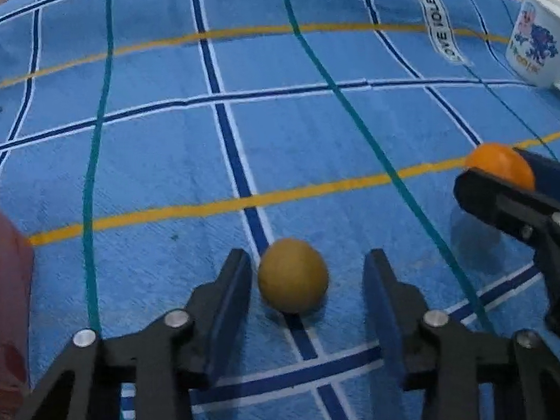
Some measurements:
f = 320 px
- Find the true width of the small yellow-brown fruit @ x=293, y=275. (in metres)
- Approx. 0.026 metres.
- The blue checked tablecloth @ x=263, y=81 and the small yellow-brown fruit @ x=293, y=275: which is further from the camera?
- The blue checked tablecloth.
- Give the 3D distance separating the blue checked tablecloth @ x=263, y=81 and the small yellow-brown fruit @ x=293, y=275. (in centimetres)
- Approx. 14.0 centimetres.
